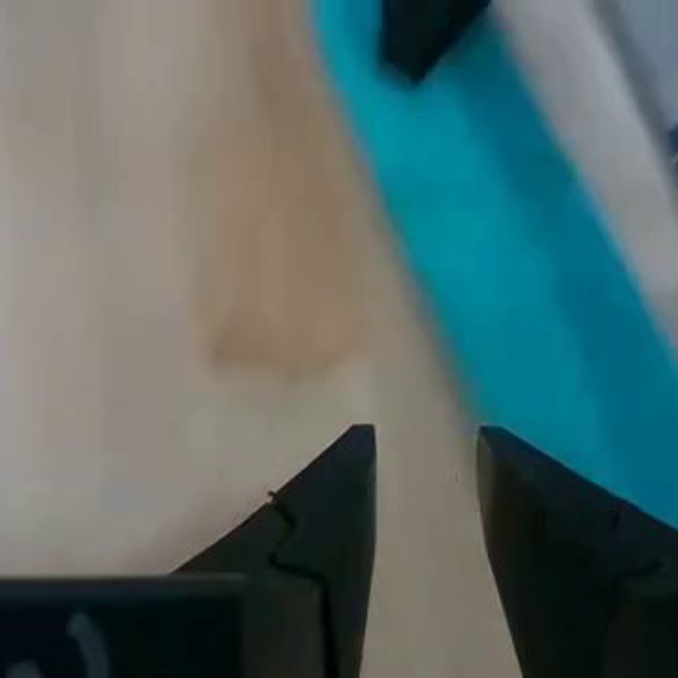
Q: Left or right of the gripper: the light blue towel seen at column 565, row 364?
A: right
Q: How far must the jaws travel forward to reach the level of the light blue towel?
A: 8.3 centimeters
